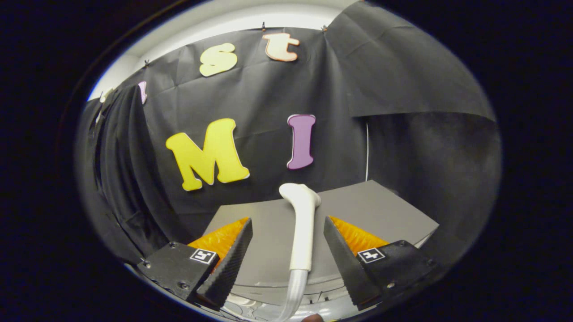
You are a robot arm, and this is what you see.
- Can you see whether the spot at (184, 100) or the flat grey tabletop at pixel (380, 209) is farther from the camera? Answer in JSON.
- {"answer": "spot at (184, 100)"}
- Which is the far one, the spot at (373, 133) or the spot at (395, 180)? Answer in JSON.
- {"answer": "spot at (373, 133)"}
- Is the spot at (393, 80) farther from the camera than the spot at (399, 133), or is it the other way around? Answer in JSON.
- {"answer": "spot at (399, 133)"}
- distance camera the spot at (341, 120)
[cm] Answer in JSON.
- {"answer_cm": 64.3}
